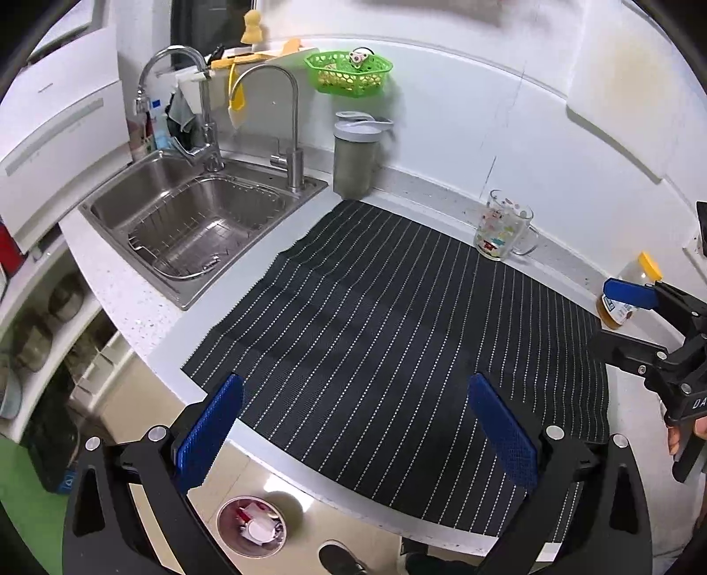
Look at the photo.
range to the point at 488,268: 17.3 in
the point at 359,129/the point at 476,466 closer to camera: The point at 476,466
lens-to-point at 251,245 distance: 16.3 in
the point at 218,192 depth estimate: 22.9 in
